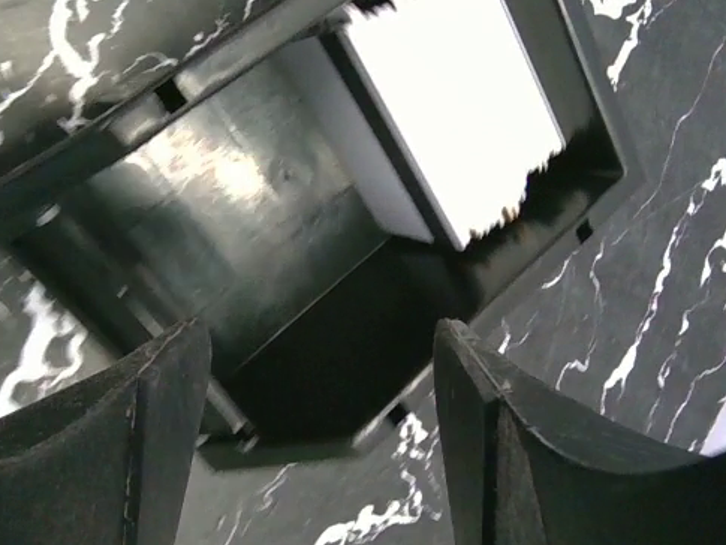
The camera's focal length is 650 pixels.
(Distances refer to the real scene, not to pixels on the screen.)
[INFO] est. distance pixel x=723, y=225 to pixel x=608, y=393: 125 millimetres
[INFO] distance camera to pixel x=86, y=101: 209 millimetres
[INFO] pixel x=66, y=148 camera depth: 151 millimetres
